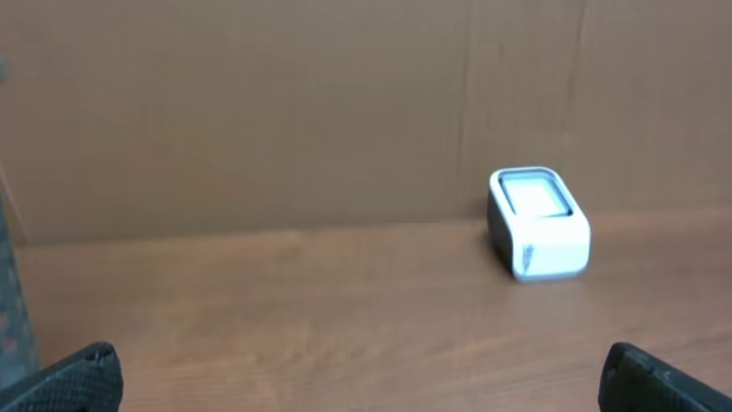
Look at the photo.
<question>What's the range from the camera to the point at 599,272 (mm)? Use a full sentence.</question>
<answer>Relative to the camera, the point at 599,272 sits at a depth of 534 millimetres.</answer>
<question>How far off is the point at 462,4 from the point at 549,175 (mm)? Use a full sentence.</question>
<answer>From the point at 549,175 to the point at 462,4 it is 235 millimetres.</answer>
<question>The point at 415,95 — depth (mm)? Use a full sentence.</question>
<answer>In camera coordinates, the point at 415,95 has a depth of 597 millimetres.</answer>
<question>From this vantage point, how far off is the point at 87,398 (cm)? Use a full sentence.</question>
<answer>The estimated depth of the point at 87,398 from the camera is 7.8 centimetres.</answer>
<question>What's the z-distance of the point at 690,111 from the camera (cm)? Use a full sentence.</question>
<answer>The distance from the camera to the point at 690,111 is 63.0 centimetres.</answer>
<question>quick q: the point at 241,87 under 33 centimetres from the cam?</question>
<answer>no</answer>
